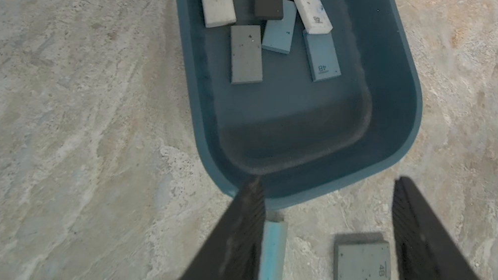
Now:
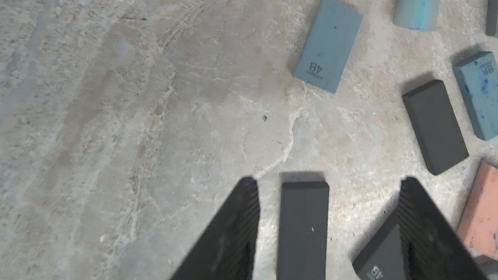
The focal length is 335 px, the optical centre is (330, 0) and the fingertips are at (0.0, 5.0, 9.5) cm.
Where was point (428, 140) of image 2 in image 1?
out of view
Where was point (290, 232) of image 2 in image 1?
out of view
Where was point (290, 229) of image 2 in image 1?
out of view
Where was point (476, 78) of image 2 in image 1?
out of view
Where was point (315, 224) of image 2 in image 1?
out of view
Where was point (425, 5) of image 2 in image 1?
[269, 279]
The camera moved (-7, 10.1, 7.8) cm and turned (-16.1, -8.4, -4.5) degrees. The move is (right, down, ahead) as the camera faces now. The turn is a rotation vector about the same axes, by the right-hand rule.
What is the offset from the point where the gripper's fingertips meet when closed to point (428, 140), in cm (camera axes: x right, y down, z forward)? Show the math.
In image 1: out of view, so can't triangulate
Depth by eye ≈ 18.9 cm
Right of the camera ≈ 5.5 cm
Down from the camera ≈ 7.4 cm
From the fingertips = (right, down, depth) - fingertips = (5.5, 7.4, 18.9) - (0.0, 5.0, 9.5) = (5.5, 2.4, 9.4) cm
Between the fingers? no
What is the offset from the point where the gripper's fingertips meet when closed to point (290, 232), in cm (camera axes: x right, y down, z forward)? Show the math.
In image 1: out of view, so can't triangulate
Depth by eye ≈ 16.9 cm
Right of the camera ≈ -2.0 cm
Down from the camera ≈ 11.0 cm
From the fingertips = (right, down, depth) - fingertips = (-2.0, 11.0, 16.9) - (0.0, 5.0, 9.5) = (-2.0, 6.0, 7.4) cm
Between the fingers? no
